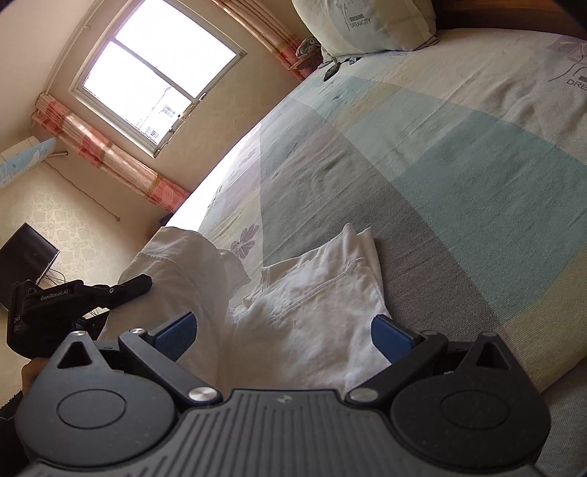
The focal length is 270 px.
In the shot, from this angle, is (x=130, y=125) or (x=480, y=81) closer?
(x=480, y=81)

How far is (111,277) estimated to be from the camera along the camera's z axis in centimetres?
211.4

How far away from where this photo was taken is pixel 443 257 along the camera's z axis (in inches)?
8.77

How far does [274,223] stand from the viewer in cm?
52.0

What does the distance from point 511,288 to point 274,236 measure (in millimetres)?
387

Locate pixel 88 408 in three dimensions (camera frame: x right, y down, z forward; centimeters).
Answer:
(-4.4, 3.6, 4.2)

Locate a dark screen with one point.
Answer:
(26, 252)

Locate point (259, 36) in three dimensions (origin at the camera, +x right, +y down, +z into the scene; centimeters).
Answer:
(-21.8, -186.9, 182.3)

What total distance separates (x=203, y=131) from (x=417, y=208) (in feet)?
8.620

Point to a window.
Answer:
(153,76)

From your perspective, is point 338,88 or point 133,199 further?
point 133,199

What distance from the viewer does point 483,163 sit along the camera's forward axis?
22.8 centimetres

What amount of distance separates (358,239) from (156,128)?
2.898 m

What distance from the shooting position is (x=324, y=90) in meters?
0.857

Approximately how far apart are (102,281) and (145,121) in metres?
1.704

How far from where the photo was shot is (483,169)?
0.737 feet

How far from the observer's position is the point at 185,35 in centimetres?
189.8

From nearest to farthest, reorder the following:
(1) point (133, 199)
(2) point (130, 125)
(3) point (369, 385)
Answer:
1. (3) point (369, 385)
2. (2) point (130, 125)
3. (1) point (133, 199)

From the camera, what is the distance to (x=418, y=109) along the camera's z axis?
1.219 feet
